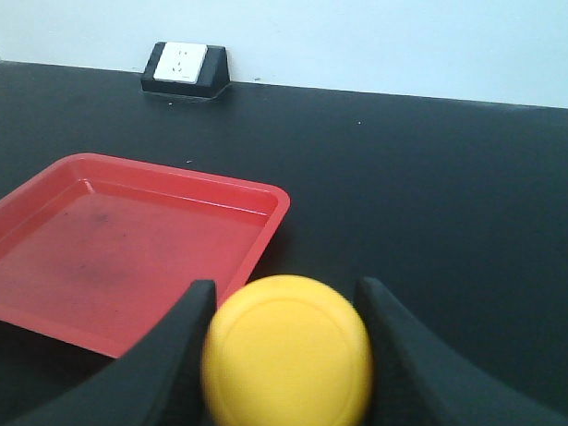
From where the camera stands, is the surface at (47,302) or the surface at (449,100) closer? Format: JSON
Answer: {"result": "surface at (47,302)"}
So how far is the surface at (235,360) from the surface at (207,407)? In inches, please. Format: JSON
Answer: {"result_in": 0.9}
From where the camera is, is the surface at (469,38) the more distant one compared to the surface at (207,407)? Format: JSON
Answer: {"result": true}
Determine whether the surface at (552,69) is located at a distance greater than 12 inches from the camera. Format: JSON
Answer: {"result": true}
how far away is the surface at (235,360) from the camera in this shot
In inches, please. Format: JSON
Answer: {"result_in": 3.2}
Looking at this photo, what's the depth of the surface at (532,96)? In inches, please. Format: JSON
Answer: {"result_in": 30.4}
